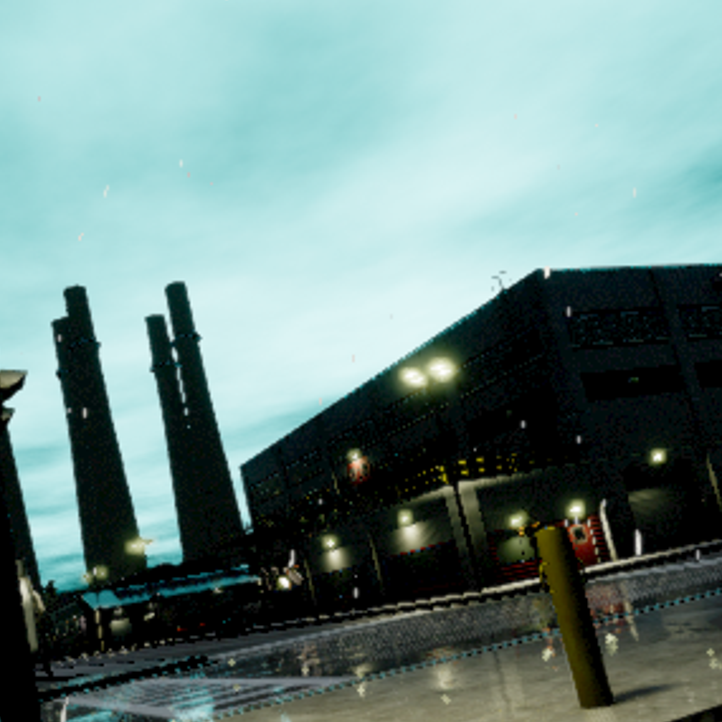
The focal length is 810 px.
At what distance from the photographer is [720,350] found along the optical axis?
4937 centimetres

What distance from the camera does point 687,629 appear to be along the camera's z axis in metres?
8.68

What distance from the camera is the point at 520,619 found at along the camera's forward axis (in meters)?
18.1

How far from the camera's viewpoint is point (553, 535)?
5612mm

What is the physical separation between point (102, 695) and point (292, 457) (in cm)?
4890

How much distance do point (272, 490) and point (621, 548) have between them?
37154 mm

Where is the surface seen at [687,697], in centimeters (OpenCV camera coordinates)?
(199, 213, 518)

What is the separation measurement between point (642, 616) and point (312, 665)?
759 centimetres

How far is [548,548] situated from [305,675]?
9966 mm

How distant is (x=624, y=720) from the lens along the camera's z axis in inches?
189

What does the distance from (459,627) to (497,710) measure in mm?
14100

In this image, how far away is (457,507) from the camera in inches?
1458

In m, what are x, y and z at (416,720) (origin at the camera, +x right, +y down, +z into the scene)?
(0.41, 2.75, 5.96)

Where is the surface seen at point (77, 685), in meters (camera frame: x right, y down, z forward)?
(-8.17, 9.39, 21.24)

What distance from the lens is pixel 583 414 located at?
42427mm

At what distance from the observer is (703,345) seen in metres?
48.8

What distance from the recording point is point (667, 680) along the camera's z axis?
5924 mm
